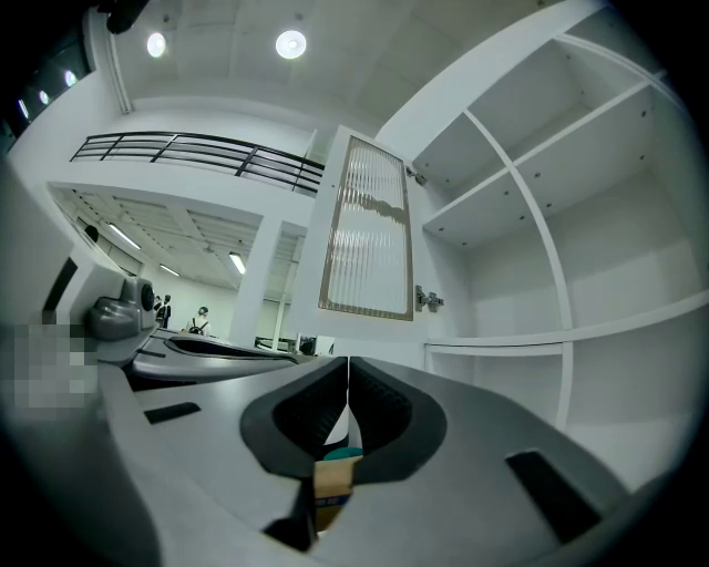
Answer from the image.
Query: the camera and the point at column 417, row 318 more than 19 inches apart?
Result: No
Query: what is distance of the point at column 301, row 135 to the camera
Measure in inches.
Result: 103.4
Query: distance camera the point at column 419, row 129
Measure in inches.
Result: 37.1
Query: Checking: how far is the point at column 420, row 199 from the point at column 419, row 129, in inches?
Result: 39.2
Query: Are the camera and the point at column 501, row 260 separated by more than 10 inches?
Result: Yes
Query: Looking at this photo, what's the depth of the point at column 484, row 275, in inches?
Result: 17.7
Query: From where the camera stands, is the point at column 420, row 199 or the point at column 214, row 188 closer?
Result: point at column 420, row 199
